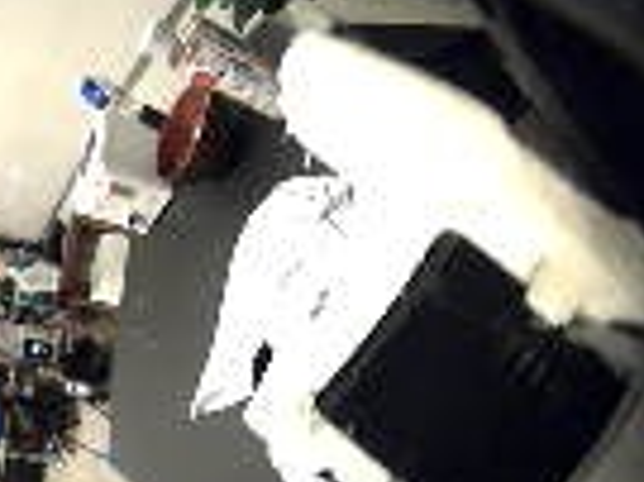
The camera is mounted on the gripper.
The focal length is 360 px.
the spot at pixel column 183, row 465 further than 300 mm from cam
Return a boolean.

true

Taking depth into account, what's the distance between the spot at pixel column 183, row 465 and the spot at pixel column 250, row 164?

482 mm

Tell me how far into the scene the spot at pixel column 188, row 307 sits, measured from the camera.

582 mm

Please report the distance between the lens and the spot at pixel column 26, row 479.

3477 mm

Can you tell how far the spot at pixel column 50, row 388 is from the camera?

3574 mm

